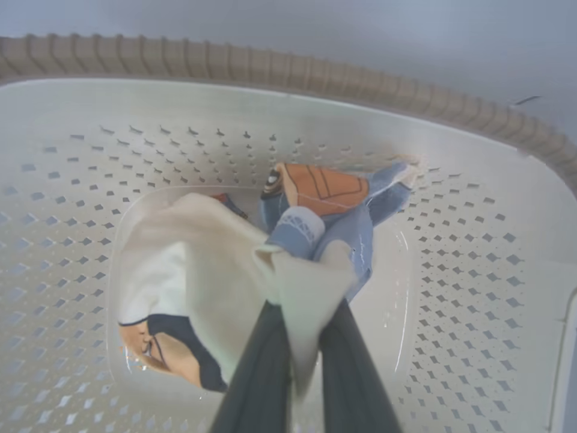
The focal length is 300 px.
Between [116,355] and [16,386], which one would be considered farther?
[116,355]

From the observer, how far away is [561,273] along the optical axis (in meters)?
0.125

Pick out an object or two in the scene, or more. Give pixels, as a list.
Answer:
- basket [470,252]
- clothes [213,264]

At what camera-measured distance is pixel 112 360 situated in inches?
8.98

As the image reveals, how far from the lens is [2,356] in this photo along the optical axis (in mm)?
158

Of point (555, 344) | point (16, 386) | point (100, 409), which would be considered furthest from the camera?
point (100, 409)

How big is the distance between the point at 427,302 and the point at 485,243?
82 millimetres

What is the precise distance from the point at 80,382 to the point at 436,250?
258 mm

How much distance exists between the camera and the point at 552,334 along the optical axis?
13.1 cm

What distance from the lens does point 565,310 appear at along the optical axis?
4.91 inches

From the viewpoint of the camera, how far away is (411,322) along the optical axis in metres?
0.239

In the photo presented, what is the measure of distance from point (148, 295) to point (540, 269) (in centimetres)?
20.6

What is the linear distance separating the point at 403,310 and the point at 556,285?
130 millimetres

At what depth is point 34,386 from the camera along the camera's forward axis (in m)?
0.176

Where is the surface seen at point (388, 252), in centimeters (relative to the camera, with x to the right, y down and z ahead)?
(8.6, 3.1, 25.0)

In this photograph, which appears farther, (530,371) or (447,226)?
(447,226)

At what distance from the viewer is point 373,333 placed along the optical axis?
0.839 ft

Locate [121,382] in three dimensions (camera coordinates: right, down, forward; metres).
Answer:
(-0.124, 0.124, 0.230)
